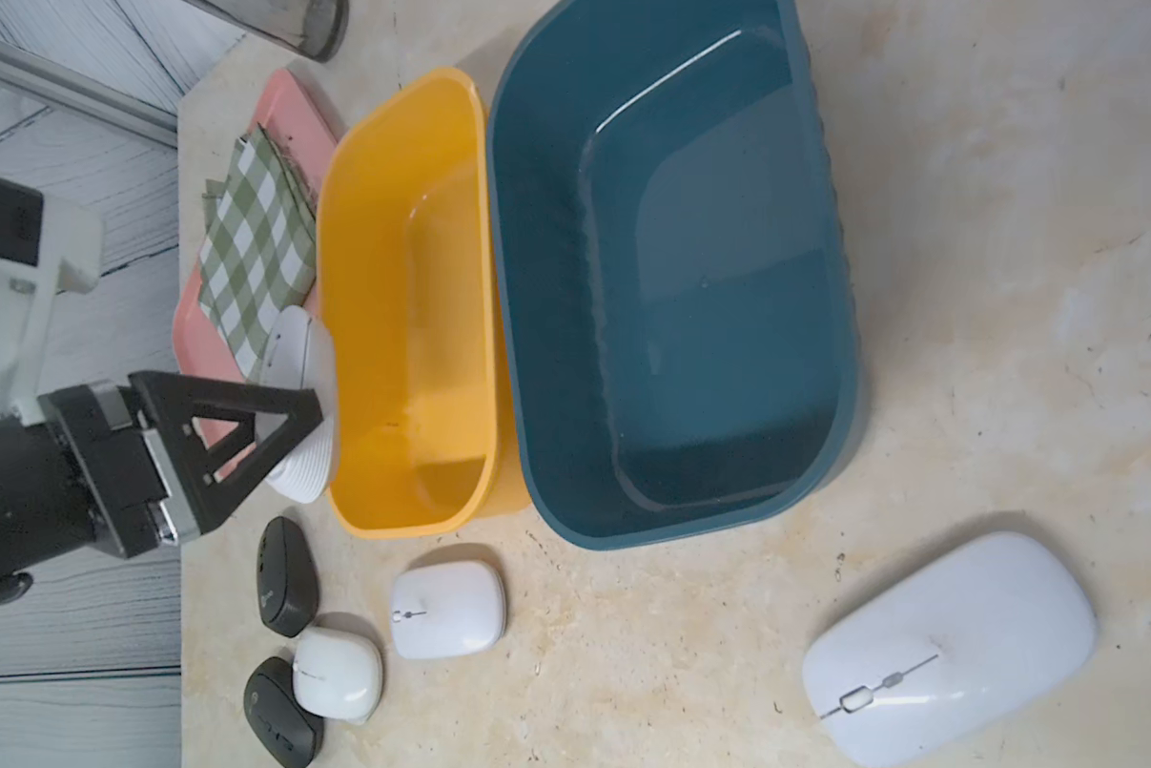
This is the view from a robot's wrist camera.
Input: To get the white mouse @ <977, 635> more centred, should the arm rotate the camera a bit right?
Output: yes
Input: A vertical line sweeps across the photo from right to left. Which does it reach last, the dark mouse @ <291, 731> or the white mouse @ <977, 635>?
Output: the dark mouse
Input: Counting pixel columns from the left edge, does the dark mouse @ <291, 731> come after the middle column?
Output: no
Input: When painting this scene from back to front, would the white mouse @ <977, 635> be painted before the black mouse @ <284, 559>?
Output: no
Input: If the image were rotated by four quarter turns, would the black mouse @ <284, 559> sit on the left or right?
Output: left
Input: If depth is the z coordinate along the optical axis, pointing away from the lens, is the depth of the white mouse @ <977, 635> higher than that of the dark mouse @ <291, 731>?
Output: no
